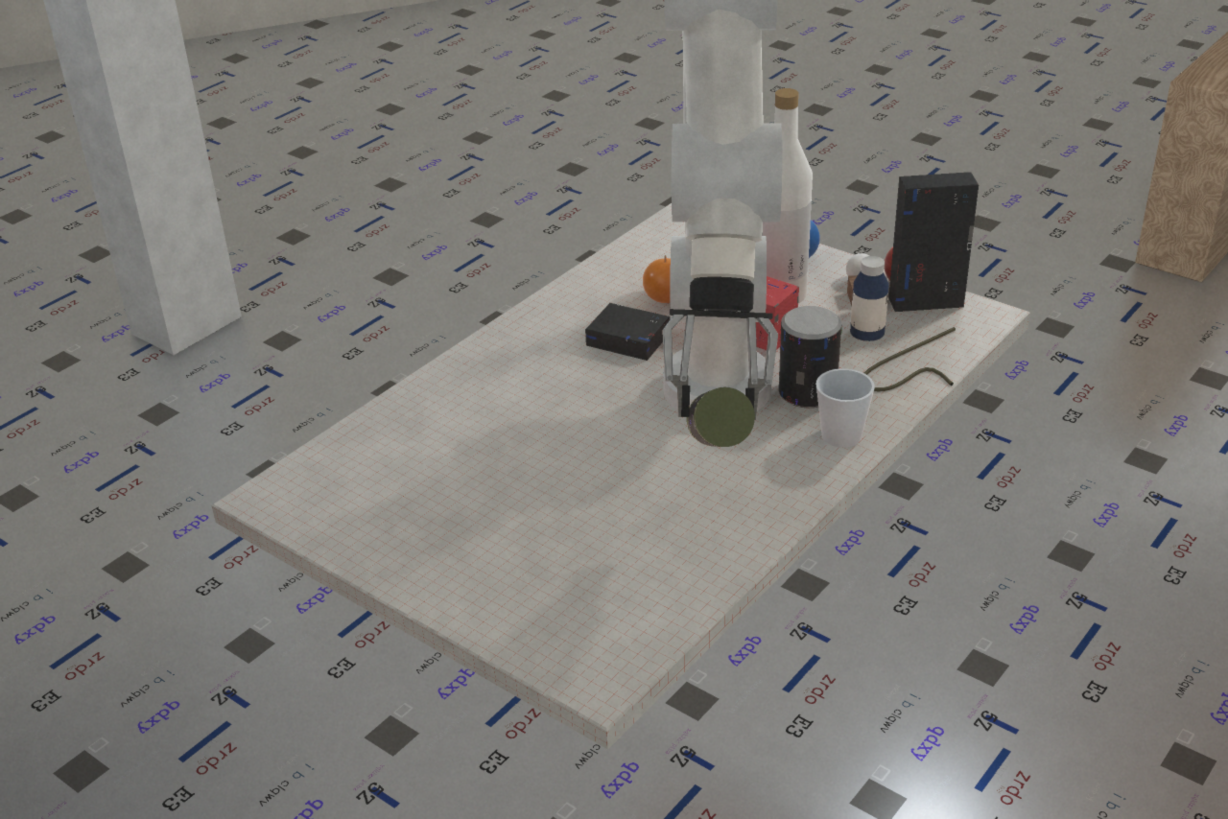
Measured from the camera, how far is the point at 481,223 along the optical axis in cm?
381.4

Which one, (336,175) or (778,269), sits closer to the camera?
(778,269)

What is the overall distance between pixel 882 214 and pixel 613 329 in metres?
1.967

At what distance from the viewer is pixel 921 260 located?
6.564 feet

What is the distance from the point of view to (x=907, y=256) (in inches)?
78.56

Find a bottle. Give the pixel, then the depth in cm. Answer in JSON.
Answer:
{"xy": [869, 300], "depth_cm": 195.3}

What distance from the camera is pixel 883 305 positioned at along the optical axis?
77.28 inches

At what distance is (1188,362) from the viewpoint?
320.2 centimetres

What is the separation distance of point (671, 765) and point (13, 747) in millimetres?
1068

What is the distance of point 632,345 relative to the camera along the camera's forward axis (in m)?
1.965

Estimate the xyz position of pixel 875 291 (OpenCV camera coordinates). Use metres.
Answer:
(0.341, -0.155, 1.945)

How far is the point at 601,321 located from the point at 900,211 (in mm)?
423

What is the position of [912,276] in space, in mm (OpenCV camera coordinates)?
(404, -180, 2015)

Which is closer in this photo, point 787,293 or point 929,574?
point 787,293

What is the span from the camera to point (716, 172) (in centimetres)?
152.8

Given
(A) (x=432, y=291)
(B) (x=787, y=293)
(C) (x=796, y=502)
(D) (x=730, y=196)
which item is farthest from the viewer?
(A) (x=432, y=291)

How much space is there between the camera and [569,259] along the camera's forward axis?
365.1cm

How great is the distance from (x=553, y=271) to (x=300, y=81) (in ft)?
4.771
